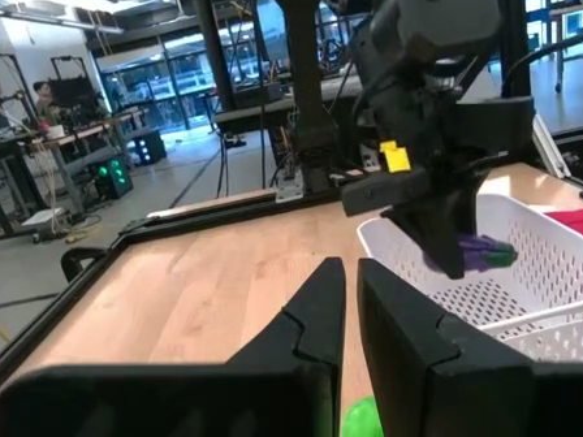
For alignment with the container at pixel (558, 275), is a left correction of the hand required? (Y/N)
N.
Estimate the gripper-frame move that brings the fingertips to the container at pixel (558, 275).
18.5 centimetres to the right, 11.0 centimetres down, 20.1 centimetres forward.
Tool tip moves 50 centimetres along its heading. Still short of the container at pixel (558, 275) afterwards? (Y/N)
N.
